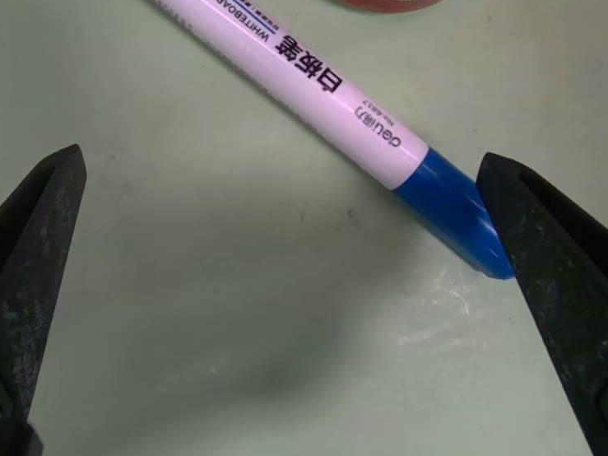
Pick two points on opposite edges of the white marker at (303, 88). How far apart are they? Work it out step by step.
Actual span ≈ 1.5 cm
Opposite edges: (287, 108), (324, 63)
Span in the image = √((324 − 287)² + (108 − 63)²) = 58 px
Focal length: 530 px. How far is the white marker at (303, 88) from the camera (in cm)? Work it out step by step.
Distance = focal length × actual span / span in the image = 530 × 1.5 / 58 = 13.7 cm
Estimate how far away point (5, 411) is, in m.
0.08
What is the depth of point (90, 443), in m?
0.15
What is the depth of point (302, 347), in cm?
15.0
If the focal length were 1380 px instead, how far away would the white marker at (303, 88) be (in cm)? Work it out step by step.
Distance = focal length × actual span / span in the image = 1380 × 1.5 / 58 = 35.7 cm
